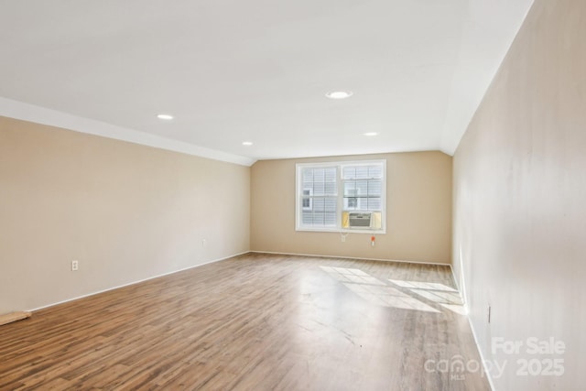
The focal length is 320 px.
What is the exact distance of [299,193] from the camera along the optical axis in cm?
745

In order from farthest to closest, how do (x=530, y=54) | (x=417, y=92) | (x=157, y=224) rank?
(x=157, y=224) > (x=417, y=92) > (x=530, y=54)

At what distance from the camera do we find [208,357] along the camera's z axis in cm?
254

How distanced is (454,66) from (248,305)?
317 centimetres

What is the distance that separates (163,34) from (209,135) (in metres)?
2.97

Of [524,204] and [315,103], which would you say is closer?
[524,204]

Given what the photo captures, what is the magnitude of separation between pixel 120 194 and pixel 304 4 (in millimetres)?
4035

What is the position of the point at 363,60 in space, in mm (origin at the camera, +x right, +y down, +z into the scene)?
(488, -938, 2246)

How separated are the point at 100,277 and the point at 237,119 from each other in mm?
2817

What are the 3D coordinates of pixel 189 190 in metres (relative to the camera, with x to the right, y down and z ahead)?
(-1.90, -0.08, 5.94)

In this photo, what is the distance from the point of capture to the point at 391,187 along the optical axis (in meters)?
6.60

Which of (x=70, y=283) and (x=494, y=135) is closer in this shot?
(x=494, y=135)

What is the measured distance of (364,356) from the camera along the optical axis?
2.56 meters

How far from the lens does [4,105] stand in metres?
3.24

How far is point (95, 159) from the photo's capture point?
4277 millimetres

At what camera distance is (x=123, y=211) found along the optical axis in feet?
15.2

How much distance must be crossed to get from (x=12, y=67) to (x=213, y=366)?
2.69 m

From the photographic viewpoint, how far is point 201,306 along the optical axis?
378cm

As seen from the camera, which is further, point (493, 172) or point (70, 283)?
point (70, 283)

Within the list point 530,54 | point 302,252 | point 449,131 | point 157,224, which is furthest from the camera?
point 302,252

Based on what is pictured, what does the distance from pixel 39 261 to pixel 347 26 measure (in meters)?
4.04

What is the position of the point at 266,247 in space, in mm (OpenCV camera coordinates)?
(-622, 1243, 7676)

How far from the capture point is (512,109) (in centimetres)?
175
